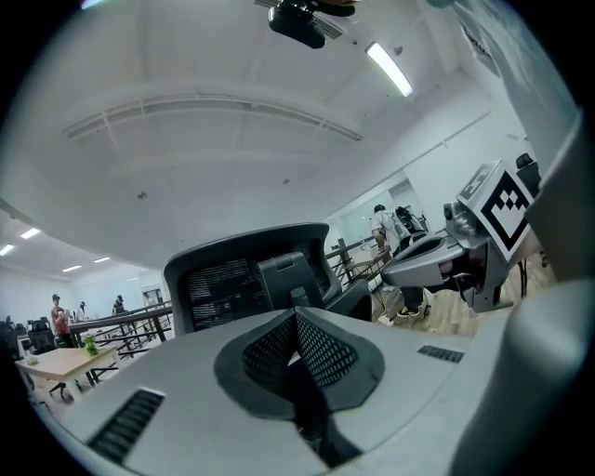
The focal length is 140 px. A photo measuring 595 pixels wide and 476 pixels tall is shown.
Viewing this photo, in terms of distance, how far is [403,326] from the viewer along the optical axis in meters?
1.167

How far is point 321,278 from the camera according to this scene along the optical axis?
0.286 meters

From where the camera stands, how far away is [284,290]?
0.512 feet

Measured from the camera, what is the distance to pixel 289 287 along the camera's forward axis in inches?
6.24

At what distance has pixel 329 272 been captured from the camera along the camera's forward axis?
294 mm

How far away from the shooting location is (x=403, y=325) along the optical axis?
118.4 centimetres

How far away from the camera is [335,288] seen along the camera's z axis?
280 millimetres
